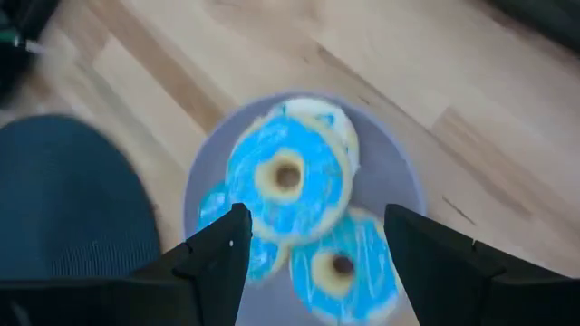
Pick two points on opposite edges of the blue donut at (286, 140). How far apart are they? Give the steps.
Physical span ~ 7.8 cm
Edges: (251, 126), (330, 226)
Span in the image = sqrt((330 - 251)**2 + (226 - 126)**2) = 127 px
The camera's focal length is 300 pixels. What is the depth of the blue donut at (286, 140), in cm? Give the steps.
Distance from the camera = focal length * physical span / span in the image = 300 * 7.8 / 127 = 18.4 cm
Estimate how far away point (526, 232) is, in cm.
18.9
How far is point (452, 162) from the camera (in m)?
0.20
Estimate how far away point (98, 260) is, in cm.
31.3
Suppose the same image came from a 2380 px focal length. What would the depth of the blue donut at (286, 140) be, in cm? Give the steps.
Distance from the camera = focal length * physical span / span in the image = 2380 * 7.8 / 127 = 146.2 cm
